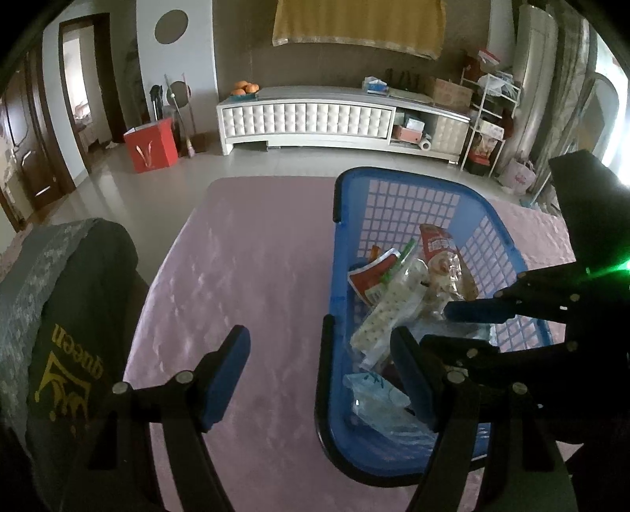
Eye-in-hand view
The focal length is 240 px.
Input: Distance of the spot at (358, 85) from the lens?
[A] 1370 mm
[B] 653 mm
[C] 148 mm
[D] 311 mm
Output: A
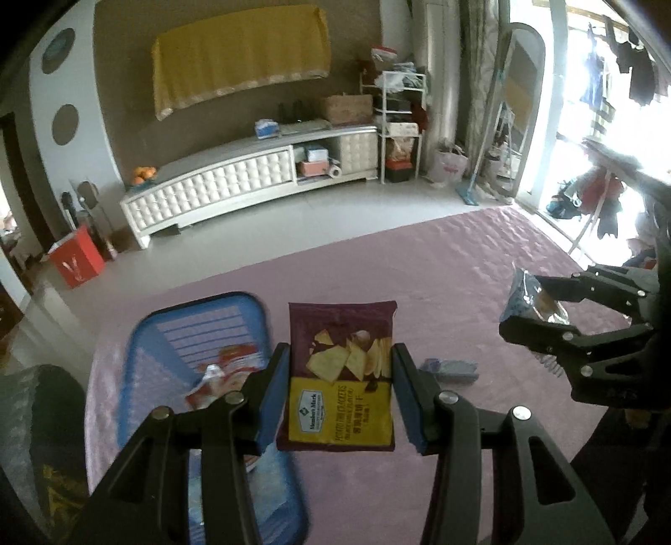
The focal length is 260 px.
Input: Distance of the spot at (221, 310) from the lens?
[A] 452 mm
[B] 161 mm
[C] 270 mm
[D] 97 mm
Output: C
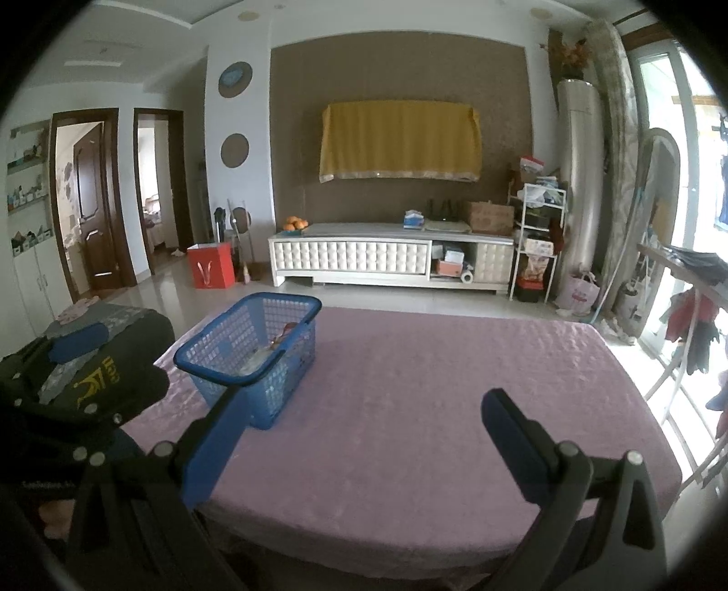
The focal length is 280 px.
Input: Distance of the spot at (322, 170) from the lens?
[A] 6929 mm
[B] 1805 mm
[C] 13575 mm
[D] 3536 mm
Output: B
